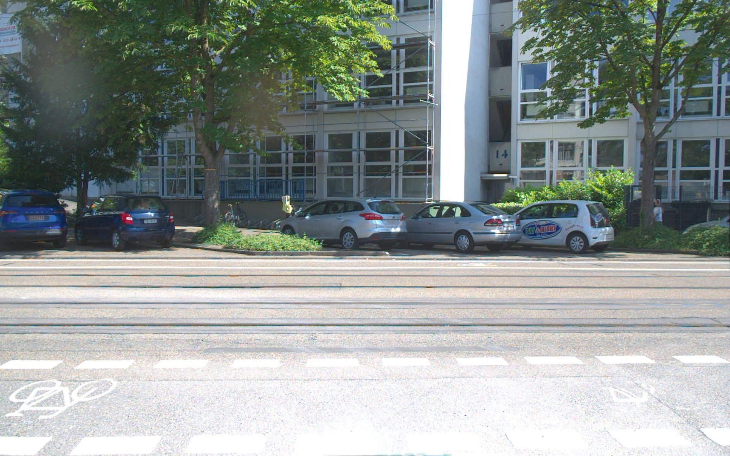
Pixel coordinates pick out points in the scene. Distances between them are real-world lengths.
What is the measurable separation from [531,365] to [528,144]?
2941 centimetres

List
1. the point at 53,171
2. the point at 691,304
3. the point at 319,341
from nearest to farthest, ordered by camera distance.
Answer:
the point at 319,341 < the point at 691,304 < the point at 53,171

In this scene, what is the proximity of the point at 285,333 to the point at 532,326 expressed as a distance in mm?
2902

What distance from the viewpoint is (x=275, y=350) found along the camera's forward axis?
6233mm

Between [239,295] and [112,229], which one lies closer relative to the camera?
[239,295]

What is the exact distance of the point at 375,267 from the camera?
13.3m

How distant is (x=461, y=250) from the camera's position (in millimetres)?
17229

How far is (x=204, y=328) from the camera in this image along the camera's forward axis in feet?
23.2

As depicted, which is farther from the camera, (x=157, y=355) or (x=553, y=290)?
(x=553, y=290)

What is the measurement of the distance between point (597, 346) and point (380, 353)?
228 cm

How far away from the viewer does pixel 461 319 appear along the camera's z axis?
24.9 ft

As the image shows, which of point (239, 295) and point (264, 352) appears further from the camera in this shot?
point (239, 295)

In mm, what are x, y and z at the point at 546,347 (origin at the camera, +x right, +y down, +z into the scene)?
(1828, 1220, 6389)

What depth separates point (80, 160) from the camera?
21644mm

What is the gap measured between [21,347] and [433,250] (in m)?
13.0

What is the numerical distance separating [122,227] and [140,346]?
36.3ft

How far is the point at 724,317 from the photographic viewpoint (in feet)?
25.7

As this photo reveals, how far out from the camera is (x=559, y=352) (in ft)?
20.2

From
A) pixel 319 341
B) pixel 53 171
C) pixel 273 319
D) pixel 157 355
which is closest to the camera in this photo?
pixel 157 355

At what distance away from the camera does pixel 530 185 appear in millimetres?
29220

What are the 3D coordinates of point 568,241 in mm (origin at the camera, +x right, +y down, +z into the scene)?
(5665, 473, 17575)

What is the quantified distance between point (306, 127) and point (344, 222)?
34.4 ft

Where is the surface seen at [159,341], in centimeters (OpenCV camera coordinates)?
(-224, 118, 651)
